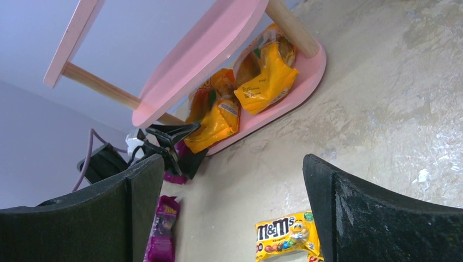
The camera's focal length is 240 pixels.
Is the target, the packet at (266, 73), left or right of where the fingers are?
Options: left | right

right

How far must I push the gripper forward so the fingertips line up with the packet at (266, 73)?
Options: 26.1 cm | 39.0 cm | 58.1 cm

26.1 cm

